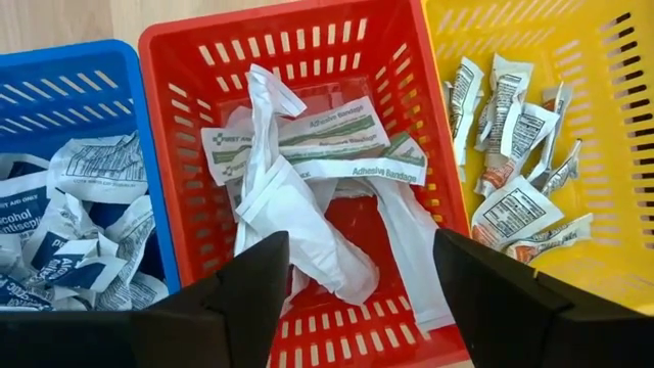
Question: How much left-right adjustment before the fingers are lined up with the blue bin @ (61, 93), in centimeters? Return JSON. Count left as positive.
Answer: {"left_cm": 12.7}

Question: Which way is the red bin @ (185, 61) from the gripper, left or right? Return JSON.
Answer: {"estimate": "left"}

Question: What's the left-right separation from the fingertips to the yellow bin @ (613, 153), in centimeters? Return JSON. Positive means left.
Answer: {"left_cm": -13.9}

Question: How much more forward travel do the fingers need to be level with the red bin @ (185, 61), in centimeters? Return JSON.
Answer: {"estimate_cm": 5.8}

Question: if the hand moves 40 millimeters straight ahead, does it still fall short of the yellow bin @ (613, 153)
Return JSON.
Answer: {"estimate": true}

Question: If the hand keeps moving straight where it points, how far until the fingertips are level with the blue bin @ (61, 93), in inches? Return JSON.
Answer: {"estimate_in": 2.1}

